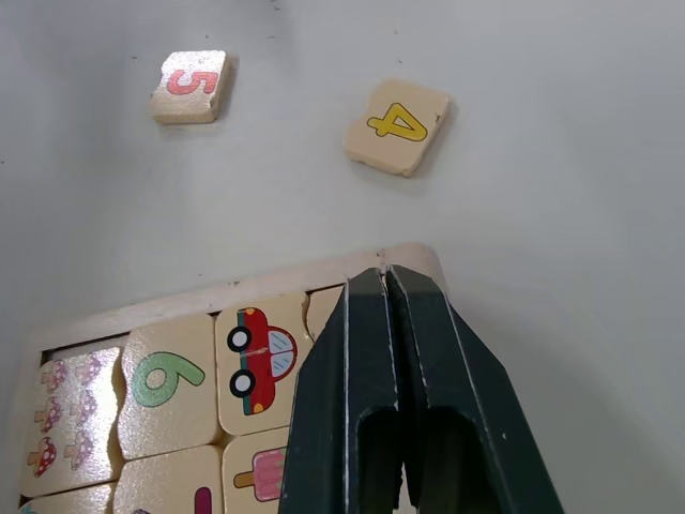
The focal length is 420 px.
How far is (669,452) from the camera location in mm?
95

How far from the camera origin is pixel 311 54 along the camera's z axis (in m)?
0.169

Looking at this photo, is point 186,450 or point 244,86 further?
point 244,86

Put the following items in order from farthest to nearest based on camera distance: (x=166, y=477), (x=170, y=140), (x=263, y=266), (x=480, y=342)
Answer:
(x=170, y=140) → (x=263, y=266) → (x=166, y=477) → (x=480, y=342)

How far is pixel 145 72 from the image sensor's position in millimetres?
180

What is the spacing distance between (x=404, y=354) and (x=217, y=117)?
0.128 m

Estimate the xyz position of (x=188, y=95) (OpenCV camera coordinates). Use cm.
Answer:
(-5.9, -6.2, 16.3)

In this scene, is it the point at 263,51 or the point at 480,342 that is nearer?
the point at 480,342

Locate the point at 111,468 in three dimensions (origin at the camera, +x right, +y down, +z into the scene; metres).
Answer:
(-0.059, 0.055, 0.108)

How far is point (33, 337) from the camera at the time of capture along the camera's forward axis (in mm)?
132

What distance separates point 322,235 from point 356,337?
67 mm

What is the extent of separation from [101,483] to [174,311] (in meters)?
0.047

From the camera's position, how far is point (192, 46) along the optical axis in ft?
0.600

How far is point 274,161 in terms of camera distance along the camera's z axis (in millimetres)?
148

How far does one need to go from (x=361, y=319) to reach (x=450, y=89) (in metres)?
0.111

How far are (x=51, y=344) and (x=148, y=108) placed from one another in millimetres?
96

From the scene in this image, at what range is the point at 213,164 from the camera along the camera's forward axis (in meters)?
0.152

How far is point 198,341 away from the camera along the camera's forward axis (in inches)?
4.70

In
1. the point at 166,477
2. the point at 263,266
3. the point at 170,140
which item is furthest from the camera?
the point at 170,140

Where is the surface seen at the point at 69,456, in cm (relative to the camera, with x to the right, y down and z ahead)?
(-7.2, 5.3, 11.1)

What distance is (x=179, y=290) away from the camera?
0.433ft

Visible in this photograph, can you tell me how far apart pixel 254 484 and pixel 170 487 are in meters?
0.021

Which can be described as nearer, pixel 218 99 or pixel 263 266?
pixel 263 266
